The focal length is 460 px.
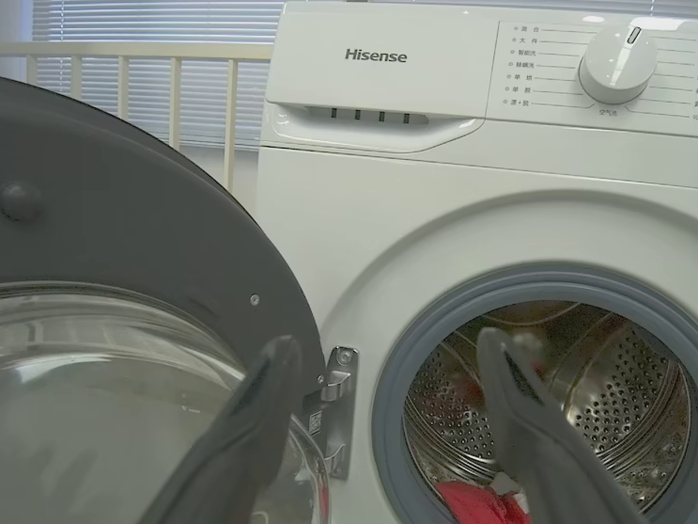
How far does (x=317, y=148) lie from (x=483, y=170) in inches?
5.36

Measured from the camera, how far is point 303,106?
1.270 ft

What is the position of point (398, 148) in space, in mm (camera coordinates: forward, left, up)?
(366, -40, 91)

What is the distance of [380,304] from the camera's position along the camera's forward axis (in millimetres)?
404

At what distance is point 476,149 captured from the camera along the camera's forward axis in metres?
0.346

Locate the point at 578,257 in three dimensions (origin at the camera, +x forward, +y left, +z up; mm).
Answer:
(348, -182, 4)

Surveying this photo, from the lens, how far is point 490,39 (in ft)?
1.109

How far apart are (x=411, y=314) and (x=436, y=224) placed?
0.274 feet

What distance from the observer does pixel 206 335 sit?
0.817 ft

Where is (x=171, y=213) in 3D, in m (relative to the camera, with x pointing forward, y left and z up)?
(0.226, 0.083, 0.023)

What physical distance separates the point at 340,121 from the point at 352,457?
30.5 centimetres

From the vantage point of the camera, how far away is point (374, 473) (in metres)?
0.432

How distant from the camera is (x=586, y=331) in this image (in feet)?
2.004

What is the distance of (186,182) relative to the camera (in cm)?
22.8

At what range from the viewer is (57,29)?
4.396 feet

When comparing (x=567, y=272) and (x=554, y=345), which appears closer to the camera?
(x=567, y=272)

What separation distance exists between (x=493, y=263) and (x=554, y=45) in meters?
0.172

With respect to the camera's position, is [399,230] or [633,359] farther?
[633,359]

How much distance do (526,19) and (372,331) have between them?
28.0 cm

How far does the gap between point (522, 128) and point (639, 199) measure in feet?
0.330

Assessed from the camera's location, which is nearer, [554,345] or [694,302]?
[694,302]
